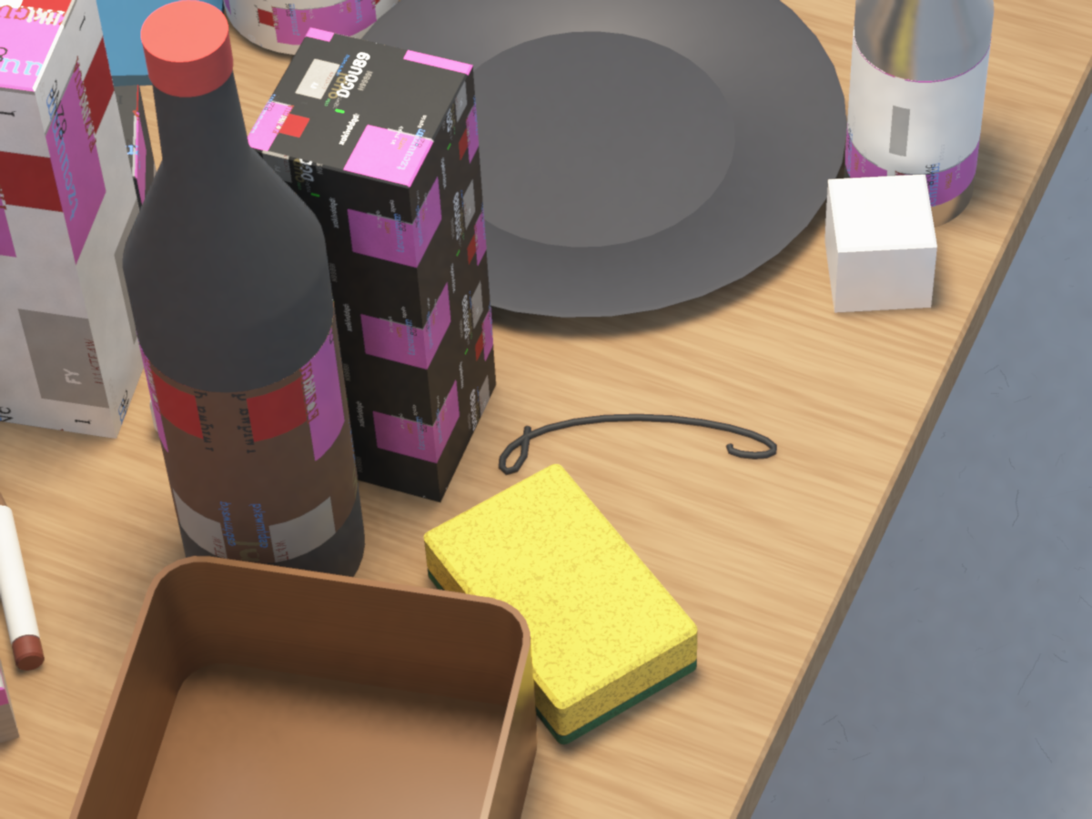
Q1. How far away from the viewer does the spot at (774, 481) sit?
A1. 4.2 feet

Q2. Judge whether the cube at pixel (880, 243) lies more than 9 feet away from the camera.
A2. No

Q3. What's the z-distance of the spot at (660, 23) from the camera?
A3. 4.7 feet

Q4. Camera-to-plate at pixel (635, 141) range?
A4. 4.6 feet

Q5. Which is closer to the camera if you compare the spot at (945, 591) and the sponge at pixel (568, 599)?
A5. The sponge at pixel (568, 599)

Q6. How far is the bottle at pixel (237, 324) from where the picture was taken?
A6. 3.6 feet

Q7. How far away does the spot at (475, 561) sit from the point where this was shot?
A7. 4.0 feet

